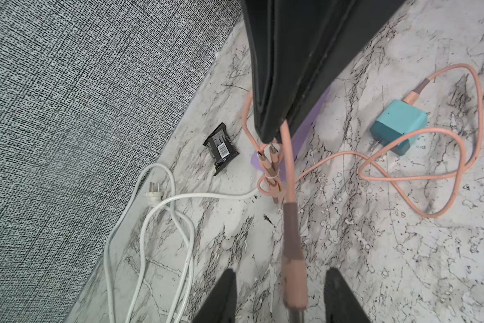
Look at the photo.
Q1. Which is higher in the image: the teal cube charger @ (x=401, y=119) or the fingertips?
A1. The teal cube charger @ (x=401, y=119) is higher in the image.

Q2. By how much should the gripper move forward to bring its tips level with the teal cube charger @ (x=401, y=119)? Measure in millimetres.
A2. 174 millimetres or so.

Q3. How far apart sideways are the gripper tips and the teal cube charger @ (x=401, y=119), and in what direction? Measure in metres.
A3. It comes to 0.133 metres right.

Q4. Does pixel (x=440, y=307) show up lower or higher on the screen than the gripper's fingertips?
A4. Pixel (x=440, y=307) is lower in the shot.

